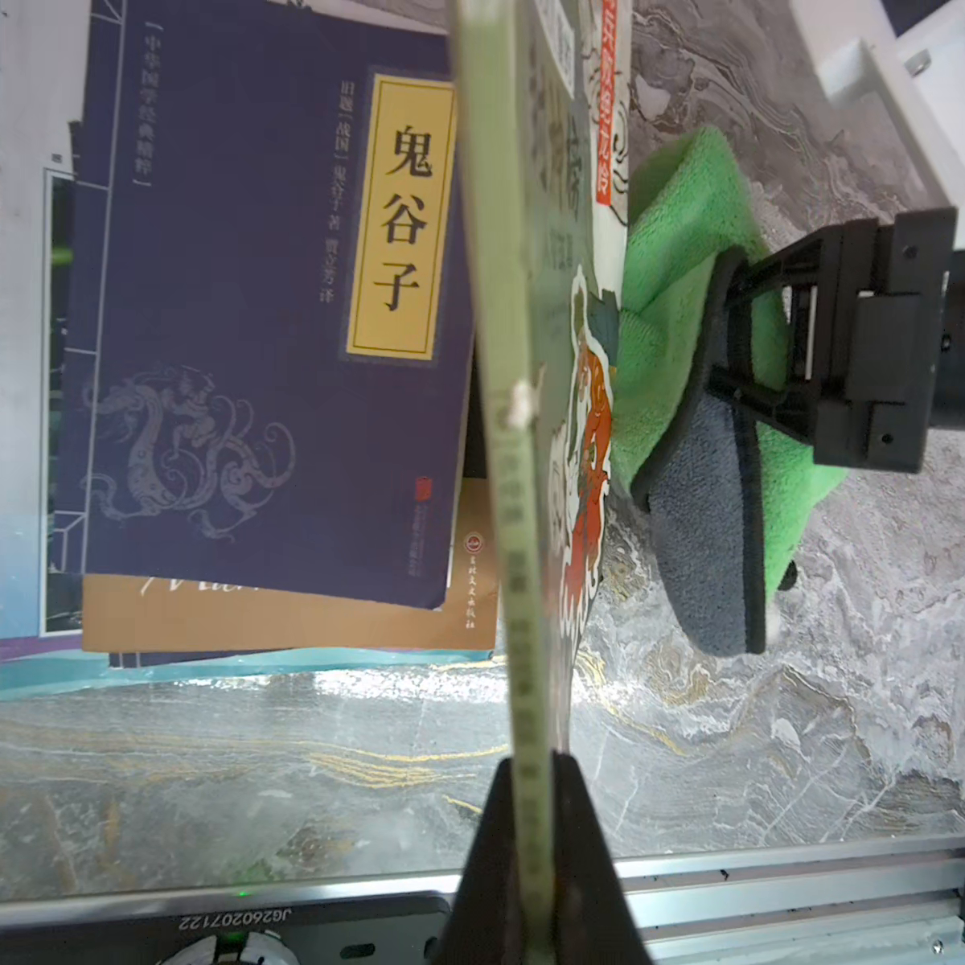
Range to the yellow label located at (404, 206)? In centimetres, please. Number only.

18.2

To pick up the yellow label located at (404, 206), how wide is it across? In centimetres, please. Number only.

2.9

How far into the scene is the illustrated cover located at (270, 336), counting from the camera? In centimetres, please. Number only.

18.3

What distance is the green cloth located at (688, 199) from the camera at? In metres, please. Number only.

0.207

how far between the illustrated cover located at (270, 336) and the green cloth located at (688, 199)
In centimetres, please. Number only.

16.0

